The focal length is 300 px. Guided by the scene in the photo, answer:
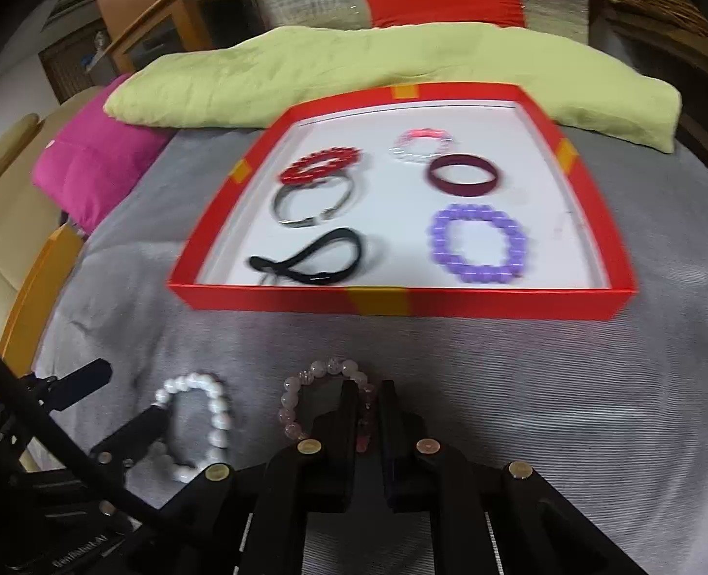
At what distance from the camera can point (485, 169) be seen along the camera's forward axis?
0.624 ft

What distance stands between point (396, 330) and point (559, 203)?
0.471 ft

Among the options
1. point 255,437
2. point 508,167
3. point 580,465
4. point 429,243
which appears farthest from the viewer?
point 508,167

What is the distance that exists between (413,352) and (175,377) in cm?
14.3

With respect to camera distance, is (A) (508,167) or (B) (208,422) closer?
(B) (208,422)

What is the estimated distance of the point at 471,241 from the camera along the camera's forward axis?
158 millimetres

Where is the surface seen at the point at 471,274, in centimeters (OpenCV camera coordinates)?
(5.8, -0.7, 14.1)

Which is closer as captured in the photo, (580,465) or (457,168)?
(580,465)

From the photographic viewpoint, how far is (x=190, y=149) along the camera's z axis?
39.3 centimetres

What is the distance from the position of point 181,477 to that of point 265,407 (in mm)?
68

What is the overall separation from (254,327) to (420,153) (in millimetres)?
178

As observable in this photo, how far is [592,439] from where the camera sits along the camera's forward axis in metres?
0.086

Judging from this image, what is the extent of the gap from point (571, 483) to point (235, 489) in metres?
0.126

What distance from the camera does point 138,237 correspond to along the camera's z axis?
0.277 meters

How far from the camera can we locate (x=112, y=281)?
0.245 metres

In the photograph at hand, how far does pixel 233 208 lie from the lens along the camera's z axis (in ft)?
0.755

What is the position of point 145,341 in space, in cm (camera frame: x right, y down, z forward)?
(-15.6, 3.7, 18.1)

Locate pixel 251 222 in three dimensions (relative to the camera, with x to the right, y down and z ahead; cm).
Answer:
(-7.9, -5.1, 21.8)

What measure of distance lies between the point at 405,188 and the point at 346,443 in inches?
6.62

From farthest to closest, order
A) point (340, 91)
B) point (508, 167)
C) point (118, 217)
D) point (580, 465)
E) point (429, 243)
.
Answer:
point (118, 217) → point (340, 91) → point (508, 167) → point (429, 243) → point (580, 465)

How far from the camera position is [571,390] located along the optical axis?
0.335 feet

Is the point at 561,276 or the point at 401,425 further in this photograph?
the point at 561,276

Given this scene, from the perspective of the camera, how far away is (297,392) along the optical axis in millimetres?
130
